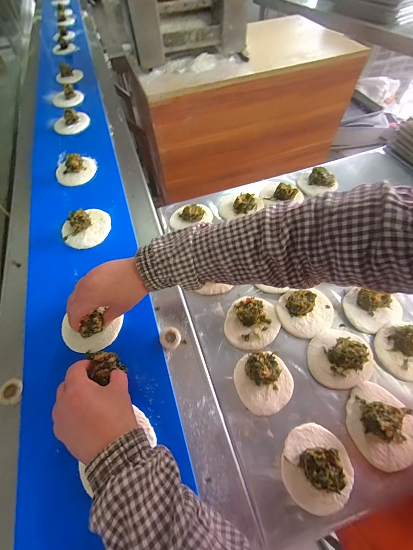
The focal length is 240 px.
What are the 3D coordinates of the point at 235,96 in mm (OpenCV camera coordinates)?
(104, -654, 876)

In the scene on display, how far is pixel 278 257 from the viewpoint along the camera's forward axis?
0.842ft

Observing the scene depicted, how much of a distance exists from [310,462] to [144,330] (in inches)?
11.10

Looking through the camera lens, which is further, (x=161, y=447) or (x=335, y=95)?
(x=335, y=95)

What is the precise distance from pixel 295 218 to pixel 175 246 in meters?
0.140

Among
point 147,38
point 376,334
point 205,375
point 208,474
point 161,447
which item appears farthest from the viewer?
point 147,38

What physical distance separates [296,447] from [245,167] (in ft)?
3.615

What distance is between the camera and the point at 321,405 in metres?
0.352

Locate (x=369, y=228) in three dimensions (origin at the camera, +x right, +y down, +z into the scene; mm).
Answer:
(137, -39, 204)

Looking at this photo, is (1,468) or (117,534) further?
(1,468)

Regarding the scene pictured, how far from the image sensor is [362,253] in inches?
8.31

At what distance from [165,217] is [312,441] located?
0.488 metres

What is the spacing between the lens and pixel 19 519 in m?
0.271

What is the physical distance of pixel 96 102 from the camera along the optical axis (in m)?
0.747

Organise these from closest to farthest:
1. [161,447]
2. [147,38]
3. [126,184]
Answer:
1. [161,447]
2. [126,184]
3. [147,38]

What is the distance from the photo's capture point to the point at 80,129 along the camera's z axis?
25.61 inches

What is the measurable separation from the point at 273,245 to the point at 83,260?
13.91 inches

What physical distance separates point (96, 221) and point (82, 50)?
1.057 m

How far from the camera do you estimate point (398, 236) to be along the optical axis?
0.613 feet

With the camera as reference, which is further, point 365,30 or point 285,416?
point 365,30

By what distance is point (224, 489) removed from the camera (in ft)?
0.920

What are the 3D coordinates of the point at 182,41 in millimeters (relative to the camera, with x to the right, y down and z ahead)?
(-83, -806, 819)

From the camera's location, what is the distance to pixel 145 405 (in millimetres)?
319
